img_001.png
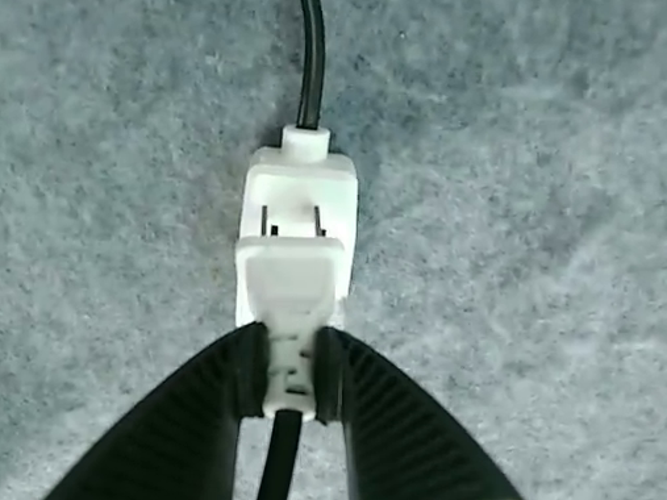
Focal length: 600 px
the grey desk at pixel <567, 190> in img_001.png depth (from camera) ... 0.186m
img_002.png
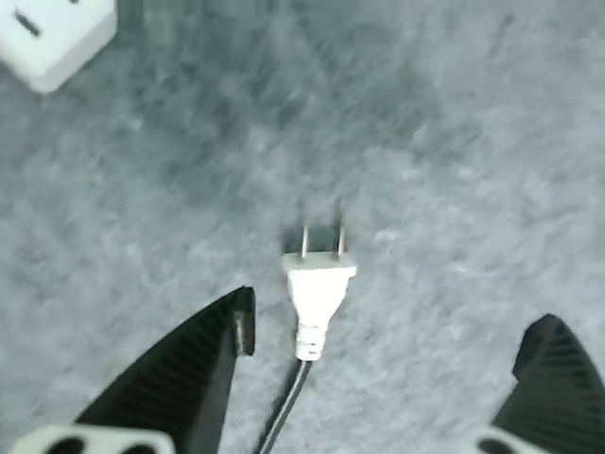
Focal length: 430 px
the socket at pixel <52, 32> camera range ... 0.113m
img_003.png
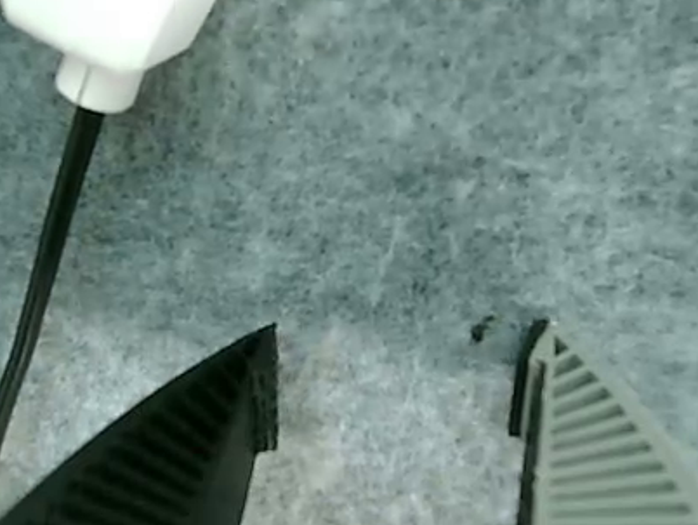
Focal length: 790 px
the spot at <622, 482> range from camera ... 0.091m
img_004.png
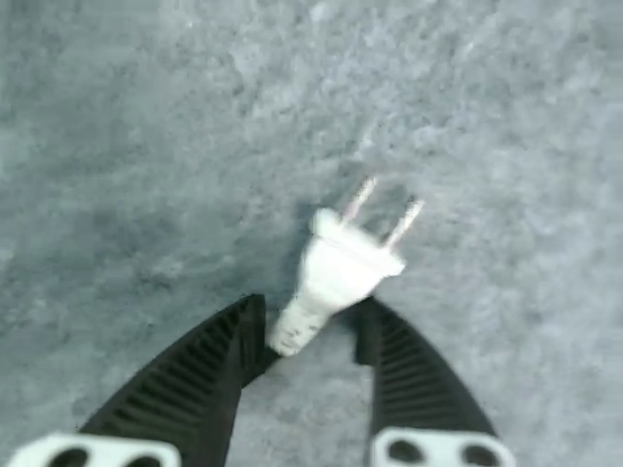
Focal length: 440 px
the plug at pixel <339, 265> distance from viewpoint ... 0.110m
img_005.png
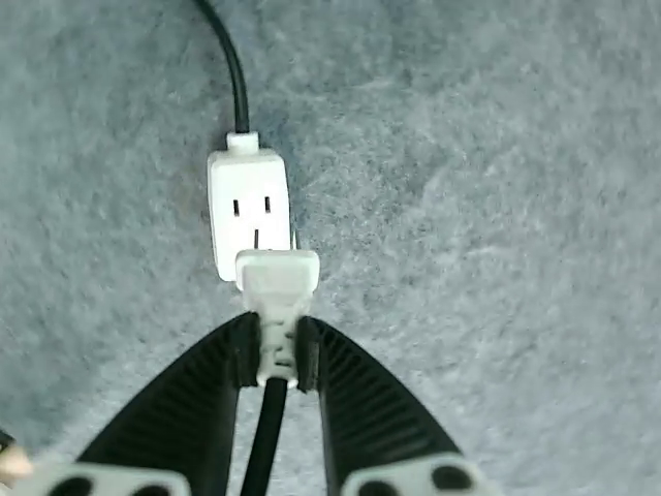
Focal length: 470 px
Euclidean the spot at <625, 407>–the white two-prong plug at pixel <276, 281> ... 0.284m
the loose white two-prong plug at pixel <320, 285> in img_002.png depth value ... 0.151m
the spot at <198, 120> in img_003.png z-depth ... 0.112m
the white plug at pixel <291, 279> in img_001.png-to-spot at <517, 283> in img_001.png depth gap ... 0.069m
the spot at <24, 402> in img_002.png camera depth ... 0.153m
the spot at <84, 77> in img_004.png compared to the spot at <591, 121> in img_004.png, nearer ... the spot at <591, 121> in img_004.png
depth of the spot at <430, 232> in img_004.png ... 0.110m
